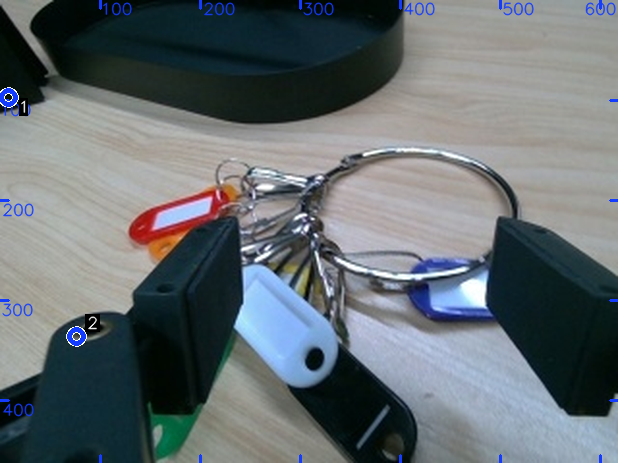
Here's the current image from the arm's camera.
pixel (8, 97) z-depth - 291mm
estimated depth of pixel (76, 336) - 66mm
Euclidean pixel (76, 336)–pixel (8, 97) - 299mm
